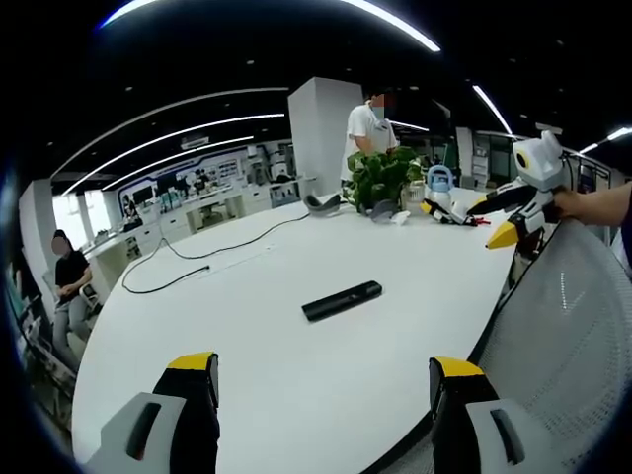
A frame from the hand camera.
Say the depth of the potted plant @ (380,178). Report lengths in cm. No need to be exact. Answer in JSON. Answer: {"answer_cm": 76}
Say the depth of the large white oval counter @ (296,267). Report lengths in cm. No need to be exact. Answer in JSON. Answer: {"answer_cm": 51}
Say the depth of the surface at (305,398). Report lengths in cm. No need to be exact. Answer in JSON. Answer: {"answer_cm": 21}
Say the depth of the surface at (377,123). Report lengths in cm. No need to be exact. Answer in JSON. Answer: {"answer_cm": 134}
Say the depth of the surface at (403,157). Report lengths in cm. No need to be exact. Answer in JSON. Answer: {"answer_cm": 75}
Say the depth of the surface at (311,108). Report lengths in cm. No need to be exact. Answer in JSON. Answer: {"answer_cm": 262}
